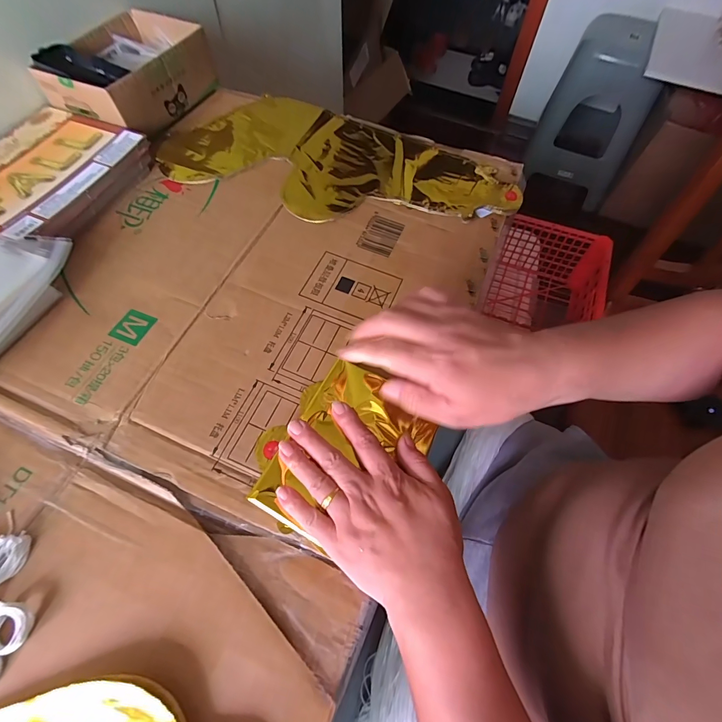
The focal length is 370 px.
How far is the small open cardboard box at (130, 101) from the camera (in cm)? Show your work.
Endpoints: (50, 105), (204, 31)
True size ≈ 22.8 cm
Apparent size = sqrt((204 - 50)^2 + (105 - 31)^2) = 171 px
Depth = focal length * true size / apparent size = 370 * 22.8 / 171 = 49.3 cm
